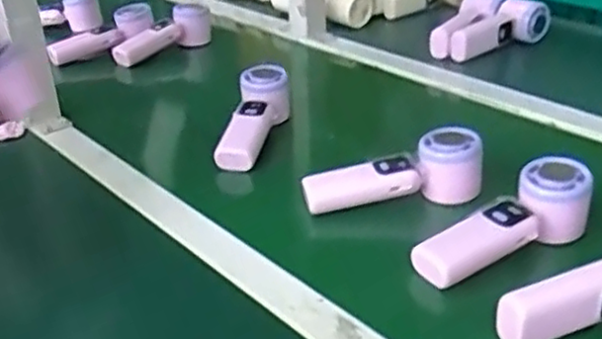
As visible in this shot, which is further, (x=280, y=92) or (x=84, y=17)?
(x=84, y=17)

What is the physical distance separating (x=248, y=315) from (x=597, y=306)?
34.8 cm

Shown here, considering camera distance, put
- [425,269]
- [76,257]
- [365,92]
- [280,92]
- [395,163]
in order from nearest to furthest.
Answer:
[425,269] → [395,163] → [76,257] → [280,92] → [365,92]

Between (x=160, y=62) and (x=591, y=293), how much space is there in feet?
2.549

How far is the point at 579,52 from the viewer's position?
3.528 ft

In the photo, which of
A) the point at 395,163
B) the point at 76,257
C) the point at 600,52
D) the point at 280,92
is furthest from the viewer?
the point at 600,52

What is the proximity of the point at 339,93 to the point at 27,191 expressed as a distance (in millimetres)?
725

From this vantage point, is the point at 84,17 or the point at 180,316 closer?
the point at 180,316

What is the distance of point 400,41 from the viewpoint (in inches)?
47.59

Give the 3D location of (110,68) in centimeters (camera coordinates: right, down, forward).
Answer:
(-29.6, -15.6, 109.8)

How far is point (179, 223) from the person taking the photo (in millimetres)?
686

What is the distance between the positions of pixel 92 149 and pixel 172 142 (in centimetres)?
100.4

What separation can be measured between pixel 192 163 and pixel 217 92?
0.221 metres

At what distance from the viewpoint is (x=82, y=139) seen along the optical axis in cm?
83.8

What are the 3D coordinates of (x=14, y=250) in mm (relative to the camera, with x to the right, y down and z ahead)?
(-305, 86, 740)

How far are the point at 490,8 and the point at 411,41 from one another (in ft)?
0.595

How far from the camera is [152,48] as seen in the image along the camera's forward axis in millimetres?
1068

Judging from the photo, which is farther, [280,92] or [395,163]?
[280,92]

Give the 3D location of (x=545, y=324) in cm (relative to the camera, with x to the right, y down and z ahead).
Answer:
(16.7, 10.6, 49.3)

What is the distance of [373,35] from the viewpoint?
119.4cm

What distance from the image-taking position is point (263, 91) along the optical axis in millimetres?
830

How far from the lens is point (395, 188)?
0.669 meters

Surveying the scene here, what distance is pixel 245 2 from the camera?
4.285 feet
